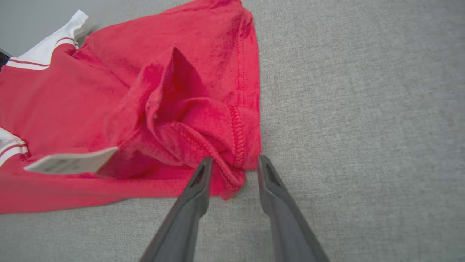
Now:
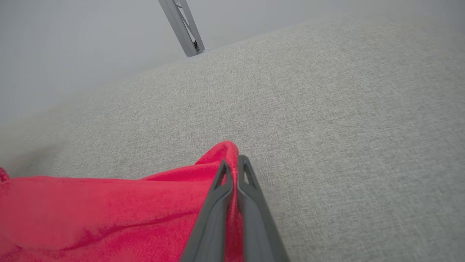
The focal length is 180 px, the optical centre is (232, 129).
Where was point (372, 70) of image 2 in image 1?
out of view
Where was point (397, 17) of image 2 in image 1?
out of view
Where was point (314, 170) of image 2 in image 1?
[317, 0]
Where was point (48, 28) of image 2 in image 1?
out of view
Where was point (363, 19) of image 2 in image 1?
out of view
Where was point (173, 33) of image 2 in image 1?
out of view
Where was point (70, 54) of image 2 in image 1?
out of view
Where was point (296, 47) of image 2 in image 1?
out of view
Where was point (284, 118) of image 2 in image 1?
out of view
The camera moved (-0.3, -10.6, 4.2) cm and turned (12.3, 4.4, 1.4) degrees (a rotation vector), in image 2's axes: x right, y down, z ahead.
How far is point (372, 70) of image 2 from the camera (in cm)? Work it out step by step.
Same point in image 1: out of view, so can't triangulate
Estimated depth: about 17.9 cm
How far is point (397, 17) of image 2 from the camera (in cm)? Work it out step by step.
Same point in image 1: out of view, so can't triangulate
Estimated depth: about 23.8 cm
